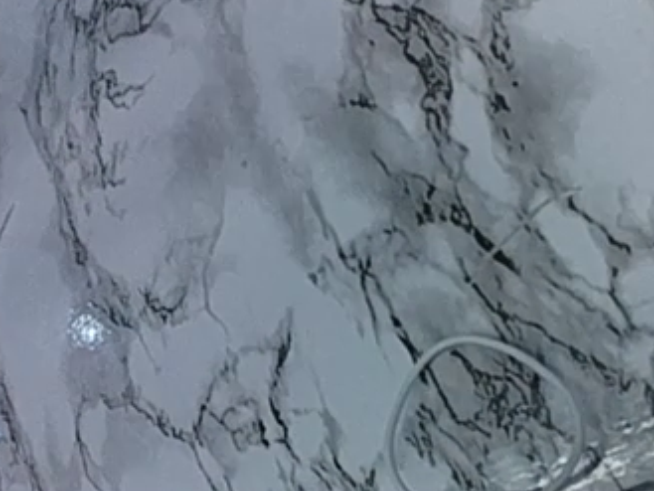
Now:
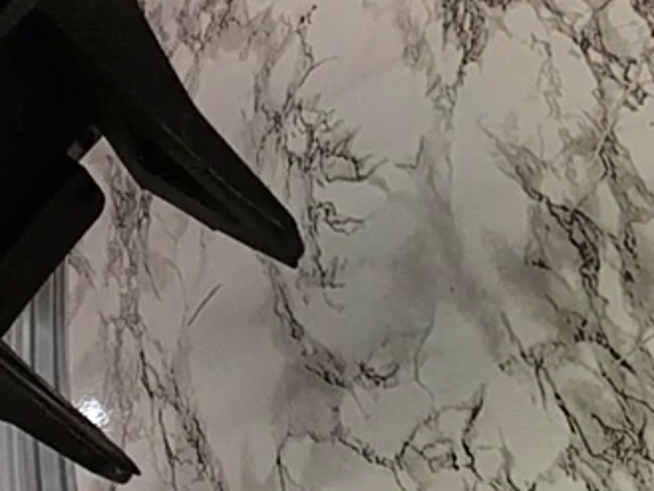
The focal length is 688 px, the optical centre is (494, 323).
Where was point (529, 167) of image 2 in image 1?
out of view
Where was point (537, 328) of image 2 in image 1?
[360, 209]
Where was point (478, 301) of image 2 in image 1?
[277, 175]
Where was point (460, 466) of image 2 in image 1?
[270, 440]
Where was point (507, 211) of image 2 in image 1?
[317, 30]
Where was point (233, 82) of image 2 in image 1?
out of view
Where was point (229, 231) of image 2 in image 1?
moved
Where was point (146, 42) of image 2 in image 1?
moved
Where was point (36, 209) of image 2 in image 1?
moved
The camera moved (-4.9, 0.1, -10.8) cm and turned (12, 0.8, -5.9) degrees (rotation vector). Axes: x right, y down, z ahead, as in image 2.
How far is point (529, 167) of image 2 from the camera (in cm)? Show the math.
In image 1: out of view, so can't triangulate
Depth by eye ≈ 29.0 cm
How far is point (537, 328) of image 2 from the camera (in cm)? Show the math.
In image 1: (360, 209)
Lens distortion: small
With the camera's turn undone = (360, 209) rotated by (-12, -0.8, 5.9) degrees = (357, 340)
Disparity in x = 357 - 537 = -180 px
Pixels from centre = 357 - 494 = -137 px
Depth = (focal length × move right - pixels from centre × move ahead) / disparity = (688 × (-4.9) - (-137) × (-10.8)) / (-180) = (-3371.2 - 1479.6) / (-180) = -4850.8 / (-180) = 26.9 cm
